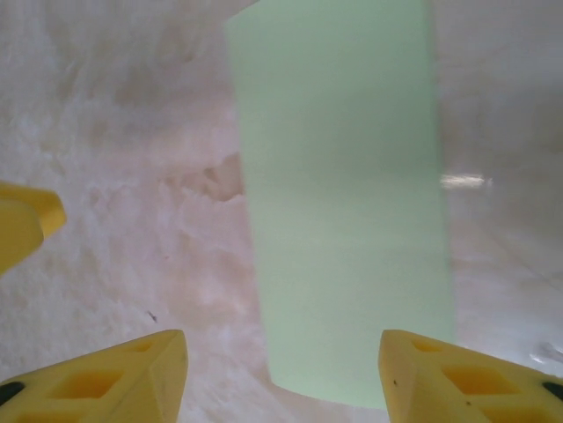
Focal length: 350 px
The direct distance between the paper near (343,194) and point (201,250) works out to ten centimetres.
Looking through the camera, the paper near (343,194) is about sixteen centimetres away.
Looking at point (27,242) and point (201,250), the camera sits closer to point (27,242).
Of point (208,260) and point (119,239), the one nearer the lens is point (208,260).
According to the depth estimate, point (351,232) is sixteen centimetres from the camera.
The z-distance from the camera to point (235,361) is twenty-one centimetres.
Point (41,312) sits thirty-six centimetres from the camera.
